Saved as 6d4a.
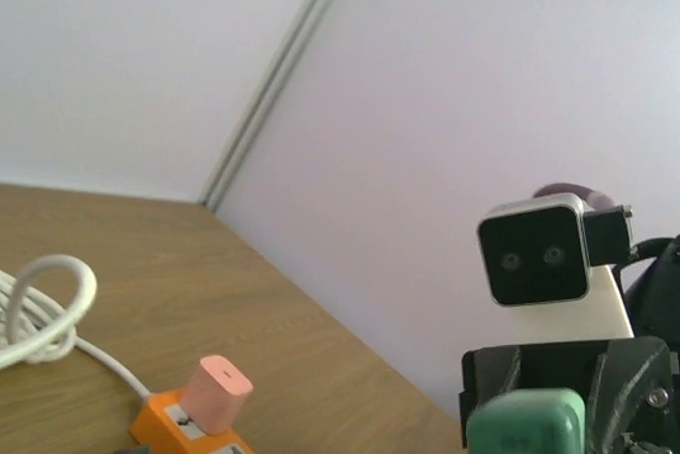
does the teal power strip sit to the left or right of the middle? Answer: right
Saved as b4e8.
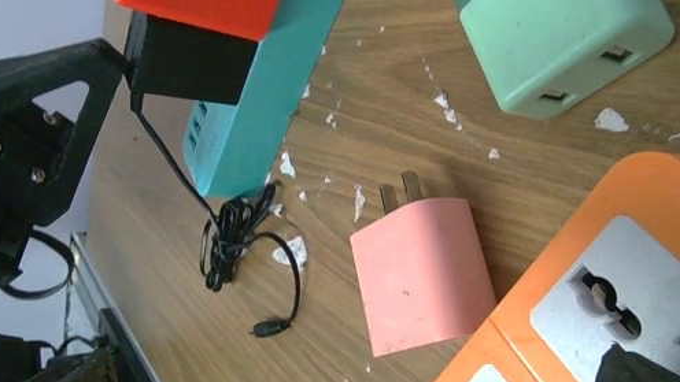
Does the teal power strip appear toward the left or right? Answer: left
